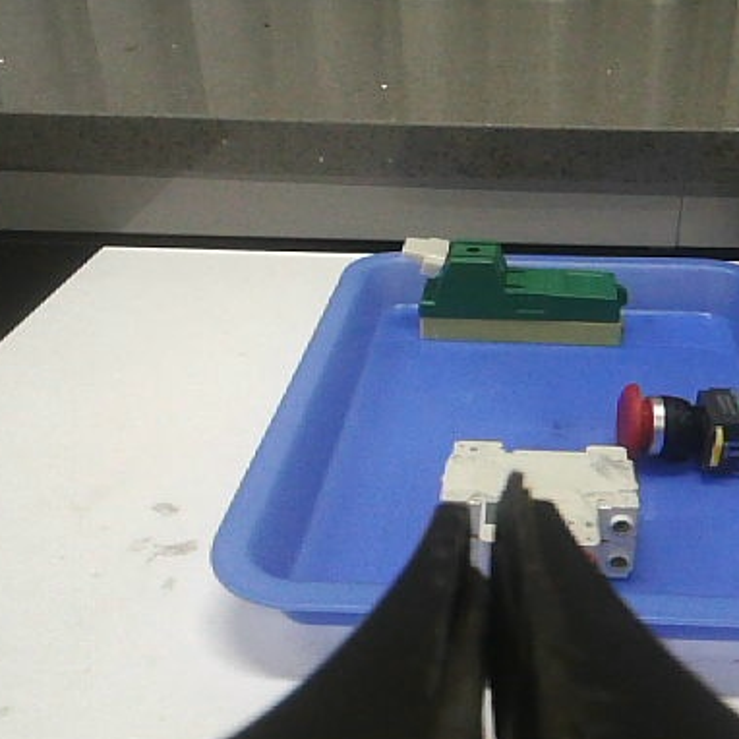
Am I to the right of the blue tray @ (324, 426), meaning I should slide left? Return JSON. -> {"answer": true}
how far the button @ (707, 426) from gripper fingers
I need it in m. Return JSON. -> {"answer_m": 0.327}
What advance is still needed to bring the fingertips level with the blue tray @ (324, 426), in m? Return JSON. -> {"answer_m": 0.312}
